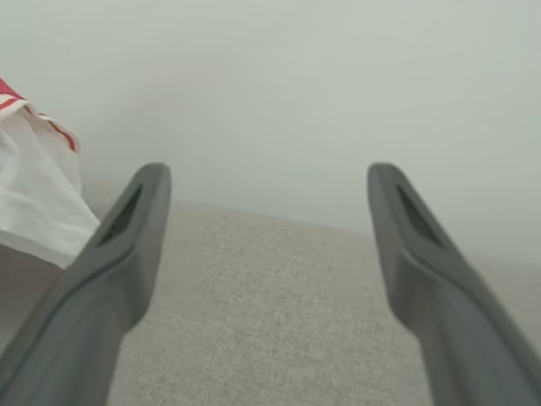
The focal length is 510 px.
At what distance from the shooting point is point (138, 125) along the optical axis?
581mm

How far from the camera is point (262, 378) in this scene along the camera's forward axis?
248mm

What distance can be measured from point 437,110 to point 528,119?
7.9cm

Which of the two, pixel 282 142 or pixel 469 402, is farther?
pixel 282 142

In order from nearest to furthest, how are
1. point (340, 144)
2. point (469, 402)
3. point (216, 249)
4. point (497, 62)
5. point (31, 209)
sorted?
point (469, 402) → point (31, 209) → point (216, 249) → point (497, 62) → point (340, 144)

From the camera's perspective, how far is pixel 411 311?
0.085 m

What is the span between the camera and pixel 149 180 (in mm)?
101

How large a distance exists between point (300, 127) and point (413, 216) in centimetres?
43.4

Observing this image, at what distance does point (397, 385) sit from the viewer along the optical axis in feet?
0.812

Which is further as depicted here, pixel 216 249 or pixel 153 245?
pixel 216 249

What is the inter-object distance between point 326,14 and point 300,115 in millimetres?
105

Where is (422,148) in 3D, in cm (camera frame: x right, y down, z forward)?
(15.1, -5.4, 48.9)

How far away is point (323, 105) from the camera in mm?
500

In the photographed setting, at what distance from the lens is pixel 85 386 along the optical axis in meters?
0.070

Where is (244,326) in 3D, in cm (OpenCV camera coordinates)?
(-1.4, 6.7, 27.9)

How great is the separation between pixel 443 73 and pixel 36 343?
0.449 metres

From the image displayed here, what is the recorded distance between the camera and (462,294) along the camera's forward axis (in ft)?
0.245
